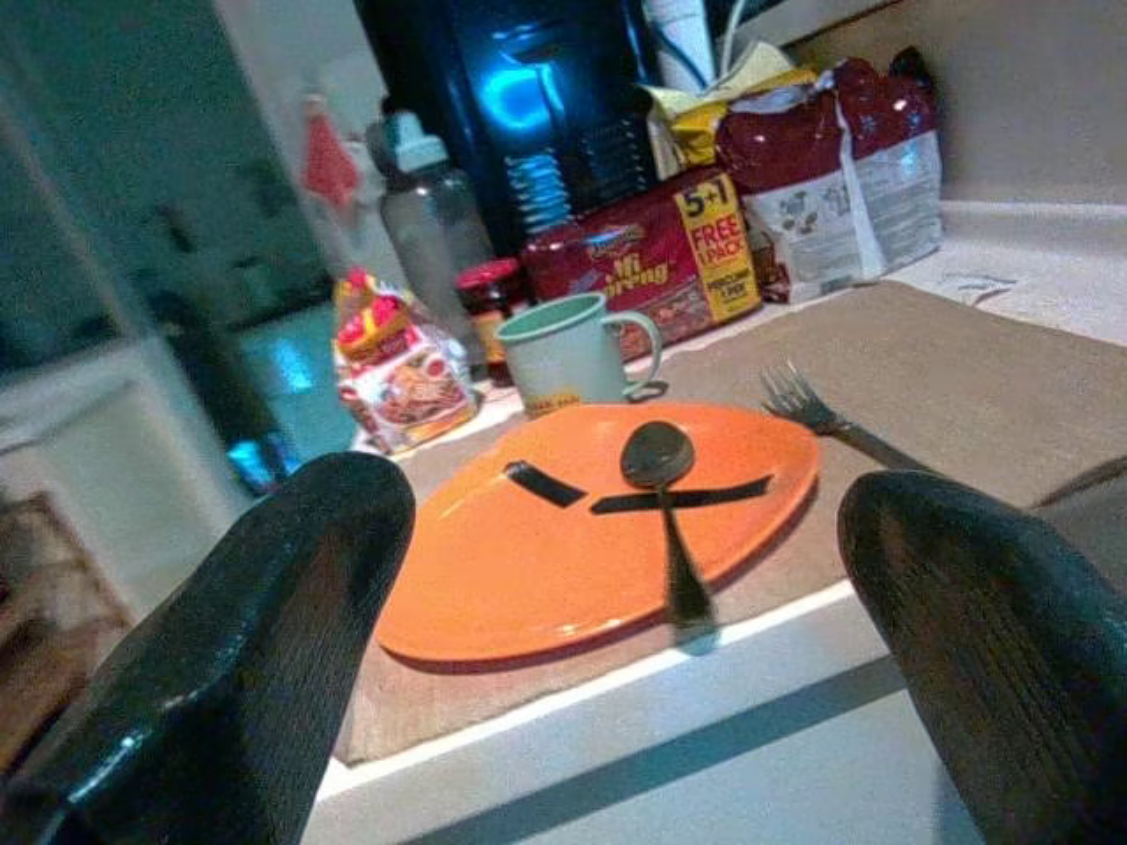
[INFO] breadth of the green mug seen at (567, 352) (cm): 11.2
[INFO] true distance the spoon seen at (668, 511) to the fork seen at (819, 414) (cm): 11.6
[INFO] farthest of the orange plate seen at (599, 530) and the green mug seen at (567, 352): green mug
